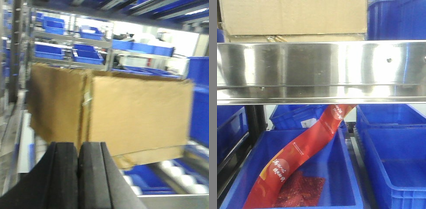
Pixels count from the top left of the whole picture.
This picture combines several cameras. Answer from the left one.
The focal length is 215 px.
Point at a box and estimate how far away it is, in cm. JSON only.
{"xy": [131, 115], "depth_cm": 45.4}
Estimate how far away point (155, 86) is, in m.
0.475
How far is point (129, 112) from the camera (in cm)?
44.9
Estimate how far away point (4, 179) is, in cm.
33.5
